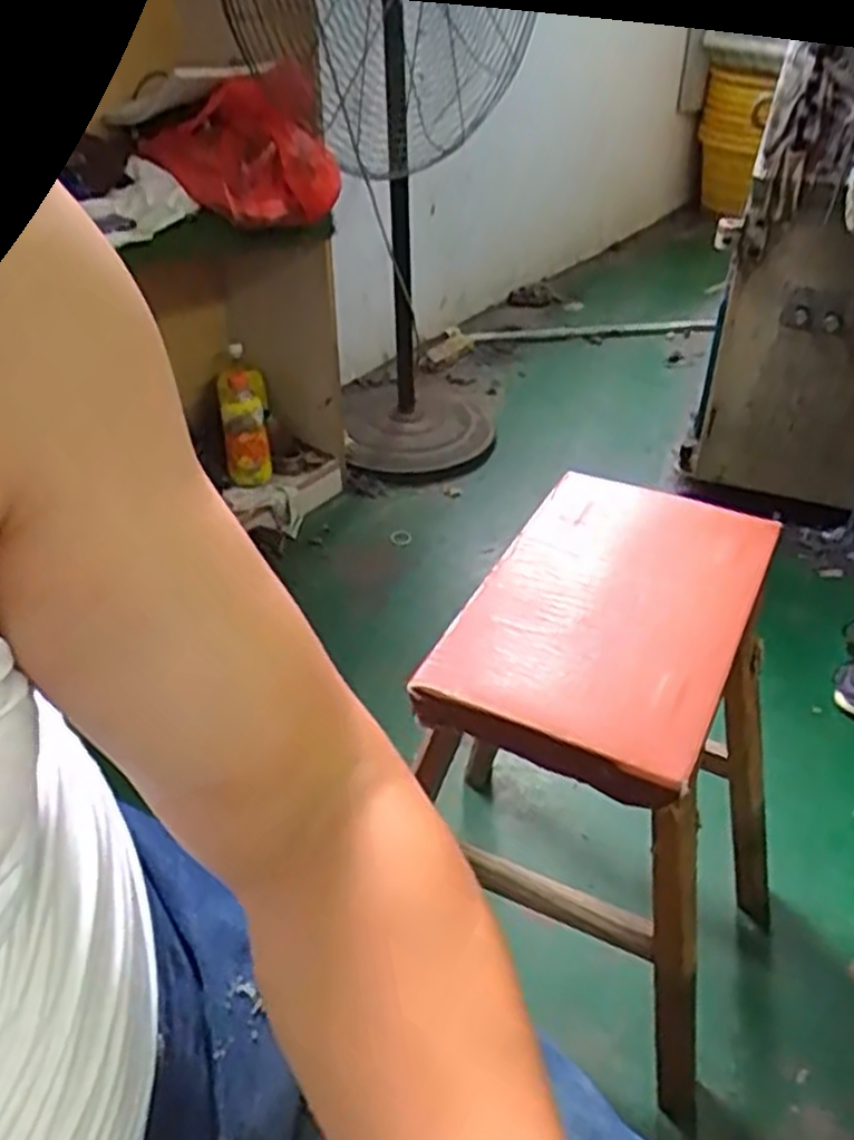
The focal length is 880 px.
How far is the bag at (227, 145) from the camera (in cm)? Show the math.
Endpoints: (138, 150), (330, 151)
Actual size: about 30.1 cm
Size in the image = sqrt((330 - 138)^2 + (151 - 150)^2) = 192 px
Depth = focal length * actual size / size in the image = 880 * 30.1 / 192 = 138.0 cm
